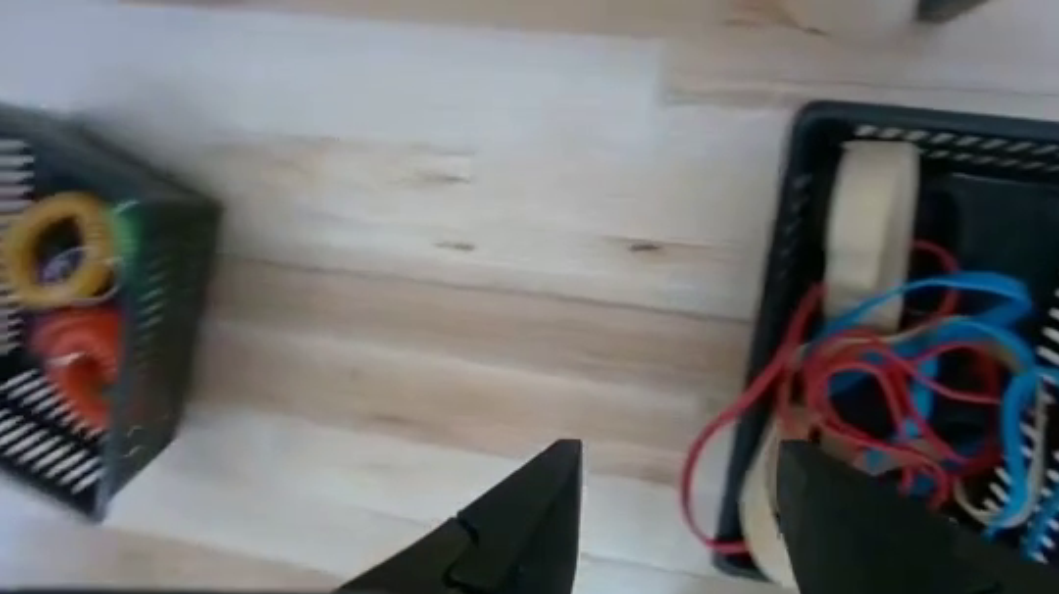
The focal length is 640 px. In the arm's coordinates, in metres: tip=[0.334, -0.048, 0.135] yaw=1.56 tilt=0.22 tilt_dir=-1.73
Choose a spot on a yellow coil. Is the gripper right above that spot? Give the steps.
Yellow coil: at (77, 206)
Where the gripper would land: (732, 286)
Gap right in the picture ~ -0.277 m
Gap up in the picture ~ 0.025 m
Picture right, in the arm's axes = (cos(yaw), sin(yaw)) = (cos(1.56), sin(1.56)) = (0.011, 1.000)
Picture up, in the arm's axes = (-sin(yaw), cos(yaw)) = (-1.000, 0.011)
Move = gap right * picture right + gap up * picture up = -0.277 * (0.011, 1.000) + 0.025 * (-1.000, 0.011) = (-0.028, -0.277) m
New position = tip + move = (0.334, -0.048) + (-0.028, -0.277) = (0.306, -0.325) m
Length of the move = sqrt((-0.028)**2 + (-0.277)**2) = 0.278 m
Lined up (within 0.02 m)? 0.278 >= 0.02, so no
